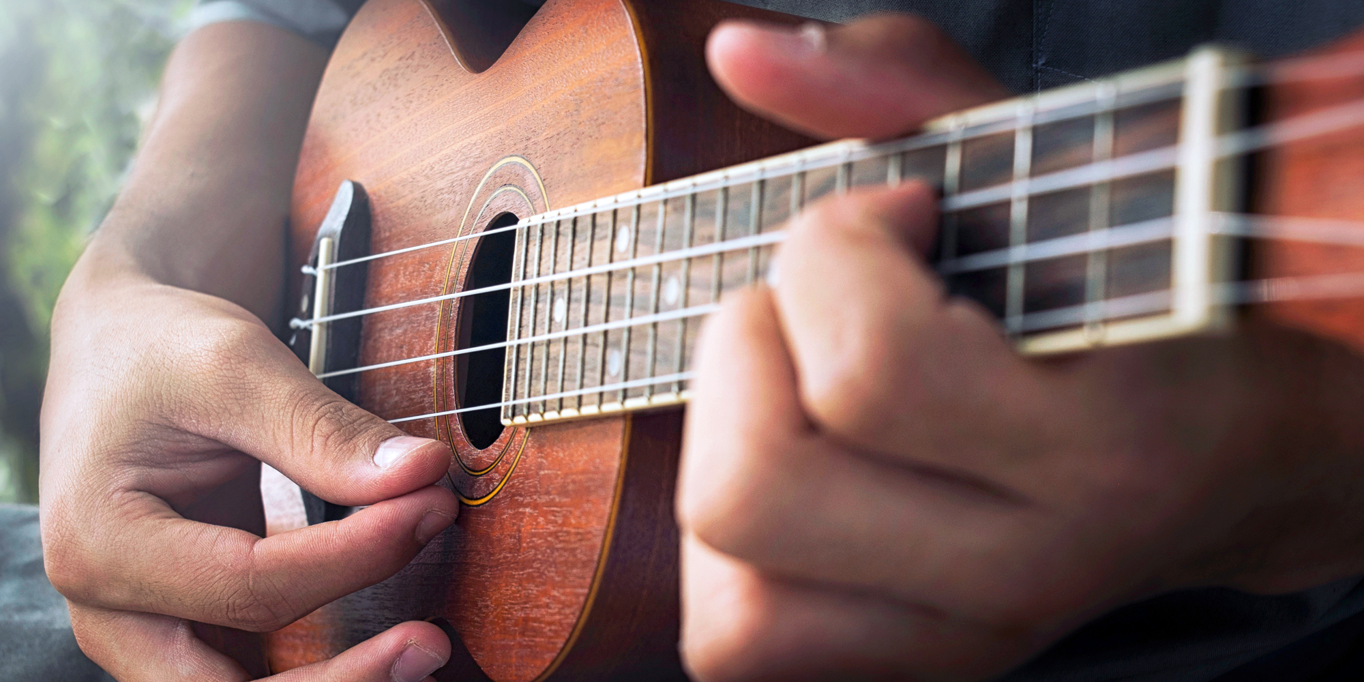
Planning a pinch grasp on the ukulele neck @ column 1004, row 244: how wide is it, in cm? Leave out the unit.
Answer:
4.0
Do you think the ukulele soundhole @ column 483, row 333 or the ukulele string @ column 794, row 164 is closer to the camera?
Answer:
ukulele string
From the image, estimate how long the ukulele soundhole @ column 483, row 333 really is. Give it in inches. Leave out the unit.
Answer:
2.5
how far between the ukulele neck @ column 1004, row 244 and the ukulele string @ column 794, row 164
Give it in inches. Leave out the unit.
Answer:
1.7
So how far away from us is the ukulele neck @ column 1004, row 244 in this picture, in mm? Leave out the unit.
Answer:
167
